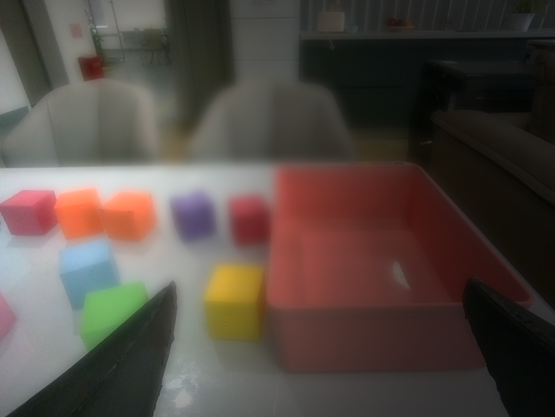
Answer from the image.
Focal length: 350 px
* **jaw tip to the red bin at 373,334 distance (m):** 0.263
